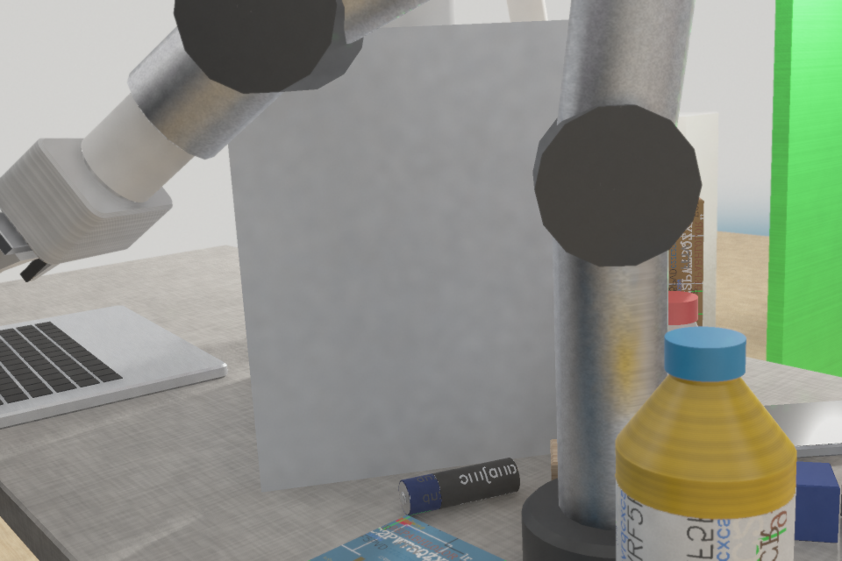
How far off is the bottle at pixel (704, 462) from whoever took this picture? 33.5 centimeters
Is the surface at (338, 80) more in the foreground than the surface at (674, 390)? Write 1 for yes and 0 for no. 0
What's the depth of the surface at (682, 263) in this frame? 56.9 centimeters
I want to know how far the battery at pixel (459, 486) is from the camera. 54.0 centimeters
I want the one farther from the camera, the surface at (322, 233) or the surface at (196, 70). the surface at (322, 233)
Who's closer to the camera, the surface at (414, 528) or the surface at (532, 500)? the surface at (414, 528)
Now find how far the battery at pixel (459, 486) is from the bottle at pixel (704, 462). 22.6 centimeters
